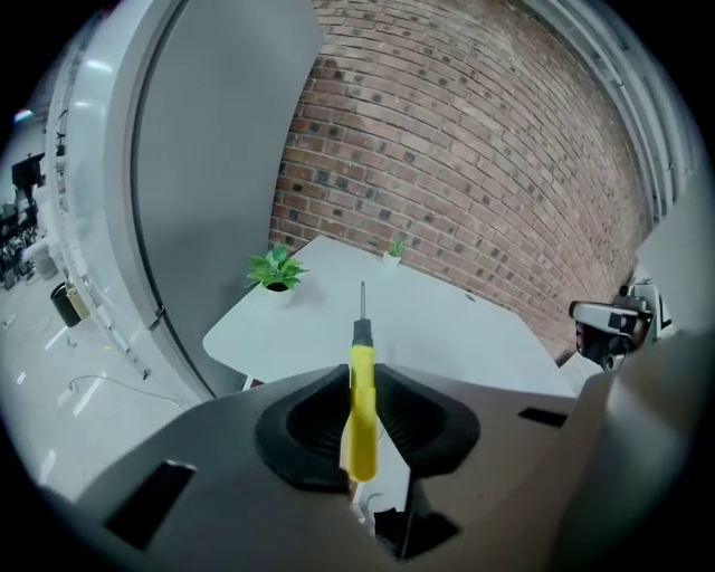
Q1. What depth does the camera see the point at (354, 393) at?
A1. 3.9 in

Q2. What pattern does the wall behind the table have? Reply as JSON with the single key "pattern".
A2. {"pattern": "brick"}

Q3. I'd like to know which is nearer the camera: the point at (447, 370) or the screwdriver at (361, 415).
A3. The screwdriver at (361, 415)

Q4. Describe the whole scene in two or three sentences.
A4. A gripper with black fingers holds a yellow-handled screwdriver in front of a white table. Two small green plants in white pots stand on the table, with a wall behind it and a plain grey panel to the left. At the far left, a pale floor with a cable and a dark bin is visible.

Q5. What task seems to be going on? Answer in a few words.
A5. Holding a screwdriver over a table

